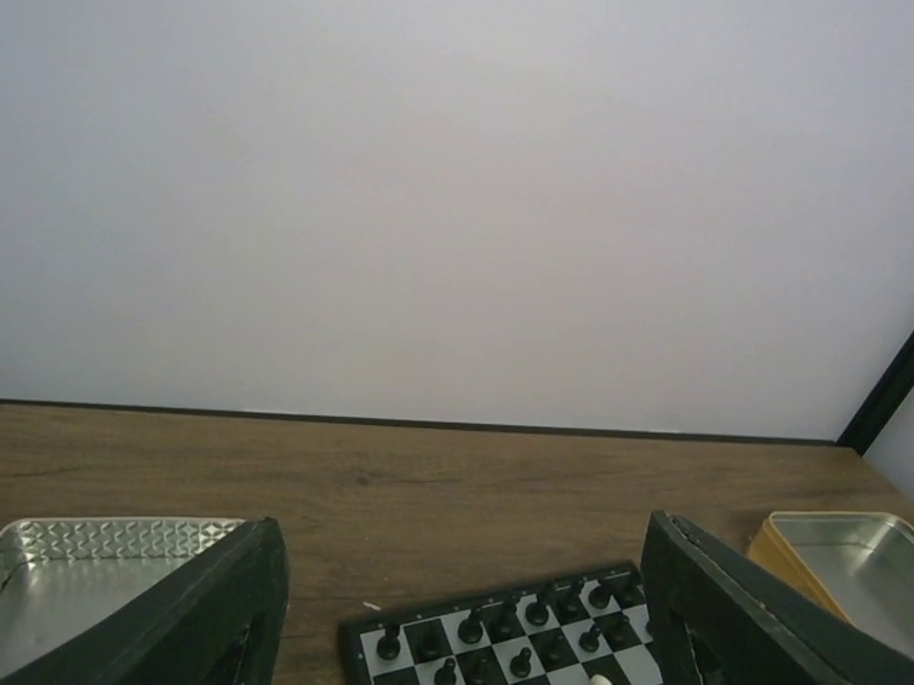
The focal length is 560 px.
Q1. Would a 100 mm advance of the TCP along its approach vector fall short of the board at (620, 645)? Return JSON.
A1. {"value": true}

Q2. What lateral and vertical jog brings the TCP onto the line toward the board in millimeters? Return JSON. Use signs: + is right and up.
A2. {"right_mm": 127, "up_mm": -338}

